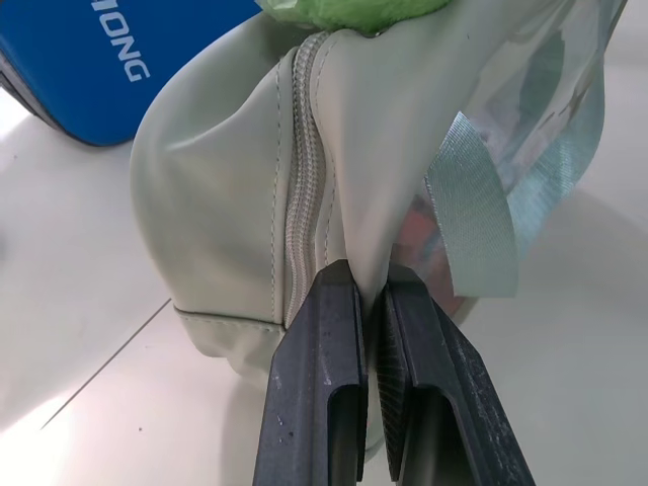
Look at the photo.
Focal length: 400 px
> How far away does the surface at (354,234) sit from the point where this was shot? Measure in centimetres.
8.5 cm from the camera.
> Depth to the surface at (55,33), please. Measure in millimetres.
I'd say 264 mm.
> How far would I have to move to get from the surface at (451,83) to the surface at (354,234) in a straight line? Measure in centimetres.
Roughly 3.7 cm.
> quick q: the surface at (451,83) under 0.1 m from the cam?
Yes
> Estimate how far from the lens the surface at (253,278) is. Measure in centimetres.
The surface at (253,278) sits about 12.3 cm away.
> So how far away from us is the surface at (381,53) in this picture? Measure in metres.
I'd say 0.086 m.
